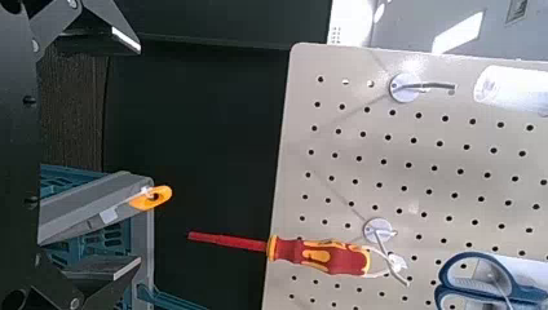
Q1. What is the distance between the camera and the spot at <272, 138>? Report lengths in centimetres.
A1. 38 centimeters or so.

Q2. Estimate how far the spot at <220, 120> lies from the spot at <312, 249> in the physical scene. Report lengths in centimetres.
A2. They're about 21 centimeters apart.

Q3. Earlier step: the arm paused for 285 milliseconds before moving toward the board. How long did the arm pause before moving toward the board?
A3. It paused for 285 milliseconds.

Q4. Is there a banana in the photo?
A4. No, there is no banana in view.

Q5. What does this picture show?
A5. A red and yellow screwdriver hangs on a light pegboard with hooks and blue-handled scissors, while gripper parts show at the left edge near a teal basket and an orange-tipped object.

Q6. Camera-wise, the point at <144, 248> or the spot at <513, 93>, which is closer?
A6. The spot at <513, 93> is closer to the camera.

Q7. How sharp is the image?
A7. Somewhat soft and low resolution.

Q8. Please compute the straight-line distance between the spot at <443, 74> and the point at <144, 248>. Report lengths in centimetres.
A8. My estimate is 37 centimeters.

